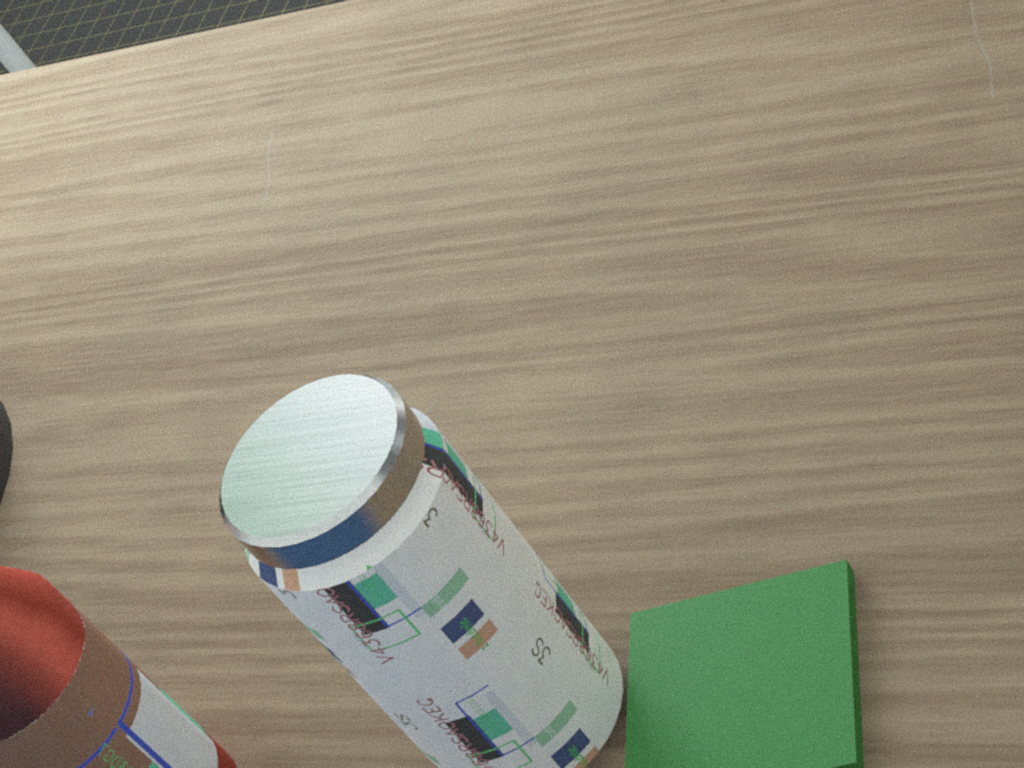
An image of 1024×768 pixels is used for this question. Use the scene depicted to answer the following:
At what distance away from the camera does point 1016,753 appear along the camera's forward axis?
0.636 meters

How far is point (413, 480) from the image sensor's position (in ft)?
2.053

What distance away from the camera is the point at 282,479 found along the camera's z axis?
2.082 ft

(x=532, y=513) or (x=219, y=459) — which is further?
(x=219, y=459)

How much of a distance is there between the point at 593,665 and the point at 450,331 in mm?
224

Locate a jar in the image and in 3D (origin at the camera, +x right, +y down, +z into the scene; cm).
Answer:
[418,580], at (-2.7, 5.7, 63.2)

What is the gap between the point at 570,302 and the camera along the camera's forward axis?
0.862 meters

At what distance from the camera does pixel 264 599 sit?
83.4cm

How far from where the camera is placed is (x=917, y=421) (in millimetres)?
737

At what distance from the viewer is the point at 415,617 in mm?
639

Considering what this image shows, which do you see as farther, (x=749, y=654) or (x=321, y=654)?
(x=321, y=654)

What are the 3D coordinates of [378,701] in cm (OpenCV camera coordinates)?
(-4.1, 9.9, 68.1)

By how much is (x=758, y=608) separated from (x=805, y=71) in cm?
27.0

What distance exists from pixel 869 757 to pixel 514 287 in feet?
0.956

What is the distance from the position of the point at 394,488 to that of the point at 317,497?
2.2cm

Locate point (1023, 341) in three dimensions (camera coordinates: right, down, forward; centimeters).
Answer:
(17.2, -1.4, 73.7)

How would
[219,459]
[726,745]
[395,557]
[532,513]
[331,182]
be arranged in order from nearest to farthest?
[395,557]
[726,745]
[532,513]
[219,459]
[331,182]

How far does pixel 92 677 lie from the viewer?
0.714 metres
